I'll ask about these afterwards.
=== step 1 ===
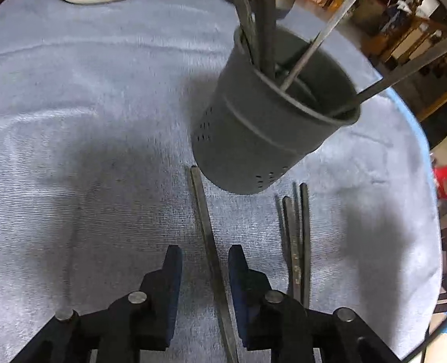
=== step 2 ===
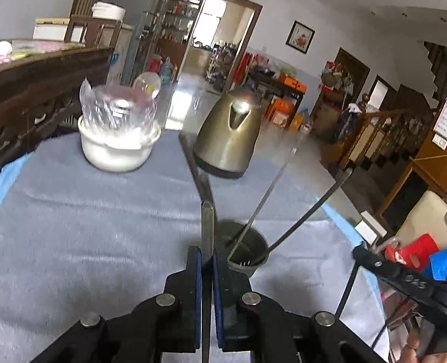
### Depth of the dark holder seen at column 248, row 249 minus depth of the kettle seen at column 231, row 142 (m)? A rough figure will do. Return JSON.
{"estimate_m": -0.25}

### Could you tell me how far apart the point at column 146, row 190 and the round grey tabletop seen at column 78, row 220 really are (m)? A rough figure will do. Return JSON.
{"estimate_m": 0.16}

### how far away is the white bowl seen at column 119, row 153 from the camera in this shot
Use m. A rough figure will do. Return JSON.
{"estimate_m": 0.42}

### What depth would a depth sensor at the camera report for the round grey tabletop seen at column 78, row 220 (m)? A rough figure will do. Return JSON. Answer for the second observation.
{"estimate_m": 0.33}

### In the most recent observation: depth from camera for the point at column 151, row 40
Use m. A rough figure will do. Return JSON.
{"estimate_m": 2.97}

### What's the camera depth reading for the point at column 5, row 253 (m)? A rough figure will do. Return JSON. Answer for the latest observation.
{"estimate_m": 0.21}

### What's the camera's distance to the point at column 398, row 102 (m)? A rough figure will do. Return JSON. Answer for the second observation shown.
{"estimate_m": 4.36}

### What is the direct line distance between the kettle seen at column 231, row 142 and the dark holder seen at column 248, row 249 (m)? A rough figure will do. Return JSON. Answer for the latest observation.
{"estimate_m": 0.31}

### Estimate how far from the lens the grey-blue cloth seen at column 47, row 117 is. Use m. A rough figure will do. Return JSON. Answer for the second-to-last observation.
{"estimate_m": 0.15}

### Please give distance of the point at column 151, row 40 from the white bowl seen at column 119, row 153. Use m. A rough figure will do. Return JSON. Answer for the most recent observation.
{"estimate_m": 3.35}

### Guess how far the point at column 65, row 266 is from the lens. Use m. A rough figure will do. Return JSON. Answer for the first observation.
{"estimate_m": 0.12}

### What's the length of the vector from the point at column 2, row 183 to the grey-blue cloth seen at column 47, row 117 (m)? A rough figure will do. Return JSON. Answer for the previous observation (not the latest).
{"estimate_m": 0.06}

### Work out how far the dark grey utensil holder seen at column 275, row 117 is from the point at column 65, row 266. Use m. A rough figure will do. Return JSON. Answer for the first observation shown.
{"estimate_m": 0.14}

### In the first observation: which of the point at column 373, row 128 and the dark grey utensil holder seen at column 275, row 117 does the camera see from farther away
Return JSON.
{"estimate": "point at column 373, row 128"}

